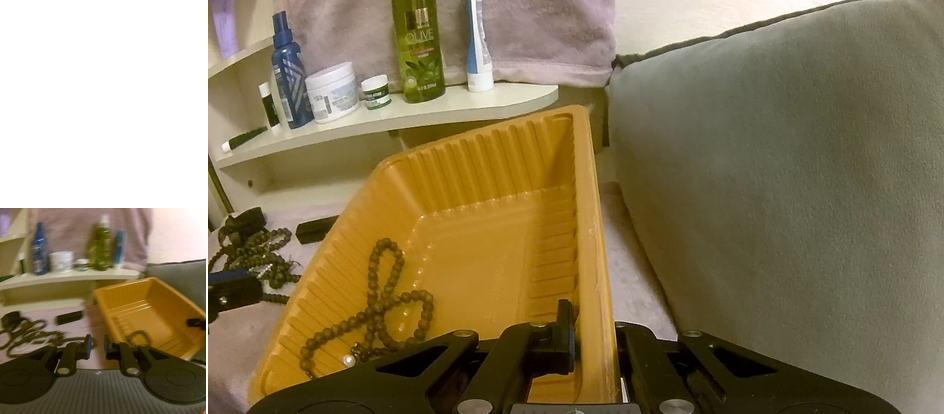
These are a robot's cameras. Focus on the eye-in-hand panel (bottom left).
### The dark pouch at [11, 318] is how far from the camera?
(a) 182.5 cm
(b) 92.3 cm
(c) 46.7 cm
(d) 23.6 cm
d

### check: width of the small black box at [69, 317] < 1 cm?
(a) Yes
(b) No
b

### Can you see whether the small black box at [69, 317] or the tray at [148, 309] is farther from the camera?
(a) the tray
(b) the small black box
a

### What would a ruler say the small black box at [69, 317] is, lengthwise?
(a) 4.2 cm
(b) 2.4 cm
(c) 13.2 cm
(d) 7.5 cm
d

